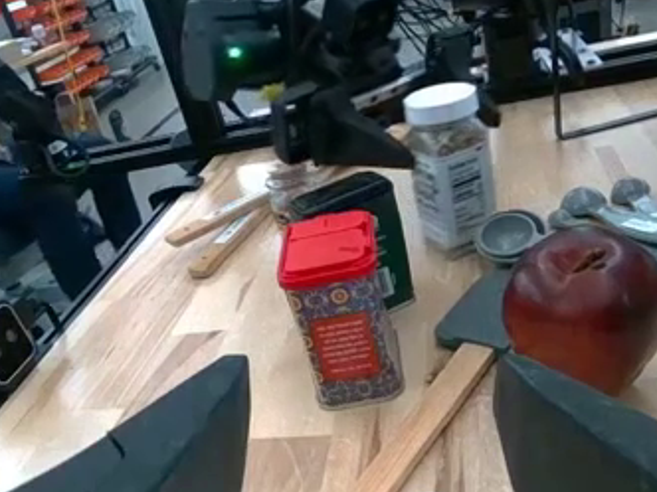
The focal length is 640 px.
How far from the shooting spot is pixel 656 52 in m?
0.69

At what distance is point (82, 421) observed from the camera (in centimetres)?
36.8

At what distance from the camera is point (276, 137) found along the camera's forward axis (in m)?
0.47

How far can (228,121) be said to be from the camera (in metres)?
0.83

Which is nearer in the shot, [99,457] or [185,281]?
[99,457]

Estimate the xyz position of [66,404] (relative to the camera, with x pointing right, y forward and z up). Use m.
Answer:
(-0.163, 0.390, -0.098)

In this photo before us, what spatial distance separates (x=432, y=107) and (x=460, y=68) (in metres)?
0.10

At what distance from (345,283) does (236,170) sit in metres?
0.47

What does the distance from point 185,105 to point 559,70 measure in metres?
0.43

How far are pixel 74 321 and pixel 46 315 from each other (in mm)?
22

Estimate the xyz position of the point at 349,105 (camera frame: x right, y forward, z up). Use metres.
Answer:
(0.014, 0.451, 0.097)

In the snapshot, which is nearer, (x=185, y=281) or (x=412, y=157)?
(x=412, y=157)

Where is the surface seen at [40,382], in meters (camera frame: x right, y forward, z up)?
(-0.193, 0.421, -0.091)

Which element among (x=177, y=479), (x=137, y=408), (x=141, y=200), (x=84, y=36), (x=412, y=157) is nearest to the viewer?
(x=177, y=479)

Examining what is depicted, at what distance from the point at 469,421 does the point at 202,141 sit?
23.50 inches

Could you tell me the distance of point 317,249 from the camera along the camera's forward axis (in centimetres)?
30.8

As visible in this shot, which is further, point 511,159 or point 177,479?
point 511,159

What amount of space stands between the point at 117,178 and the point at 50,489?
882 mm

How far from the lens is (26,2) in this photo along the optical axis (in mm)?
3770

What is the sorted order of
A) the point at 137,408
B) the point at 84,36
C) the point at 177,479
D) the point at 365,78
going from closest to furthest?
the point at 177,479 < the point at 137,408 < the point at 365,78 < the point at 84,36

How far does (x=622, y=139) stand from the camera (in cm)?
55.3

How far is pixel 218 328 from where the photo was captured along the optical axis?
43.1 centimetres

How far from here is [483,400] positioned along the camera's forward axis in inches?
11.93
